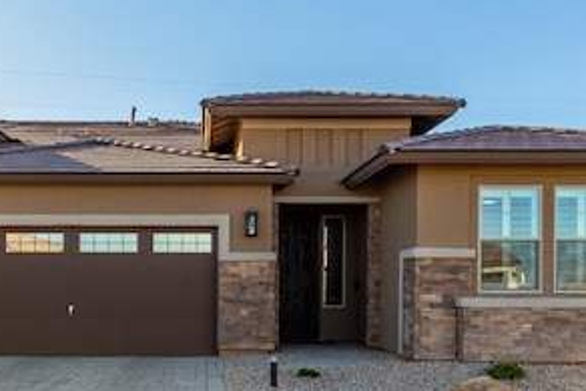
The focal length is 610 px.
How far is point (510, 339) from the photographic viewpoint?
11.0 metres

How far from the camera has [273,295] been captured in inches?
451

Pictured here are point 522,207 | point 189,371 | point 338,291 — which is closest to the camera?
point 189,371

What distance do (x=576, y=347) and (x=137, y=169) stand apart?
8141mm

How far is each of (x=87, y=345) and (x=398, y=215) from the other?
20.7ft

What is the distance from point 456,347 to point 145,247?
573 cm

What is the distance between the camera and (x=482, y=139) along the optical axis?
1149cm

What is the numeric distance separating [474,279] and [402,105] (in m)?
3.94

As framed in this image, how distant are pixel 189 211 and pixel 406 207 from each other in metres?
3.92

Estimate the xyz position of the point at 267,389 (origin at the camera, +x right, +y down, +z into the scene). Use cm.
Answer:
(-38, 270, 840)

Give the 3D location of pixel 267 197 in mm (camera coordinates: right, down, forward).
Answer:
(-528, 52, 11539)

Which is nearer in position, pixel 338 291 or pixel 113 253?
pixel 113 253

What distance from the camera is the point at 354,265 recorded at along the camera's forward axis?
1382cm

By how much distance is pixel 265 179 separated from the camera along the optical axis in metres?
11.4

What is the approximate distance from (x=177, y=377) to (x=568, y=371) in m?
6.15

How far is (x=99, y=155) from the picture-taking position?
12.1m

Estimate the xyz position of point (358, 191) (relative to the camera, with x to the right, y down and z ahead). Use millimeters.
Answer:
(1255, -61, 13075)

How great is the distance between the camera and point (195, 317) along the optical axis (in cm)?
1121

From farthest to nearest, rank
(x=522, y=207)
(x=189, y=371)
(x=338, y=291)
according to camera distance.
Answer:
(x=338, y=291), (x=522, y=207), (x=189, y=371)

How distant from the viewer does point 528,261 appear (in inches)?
443

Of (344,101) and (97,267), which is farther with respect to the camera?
(344,101)

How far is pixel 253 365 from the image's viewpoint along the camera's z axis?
10.3 metres

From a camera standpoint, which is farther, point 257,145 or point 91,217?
point 257,145
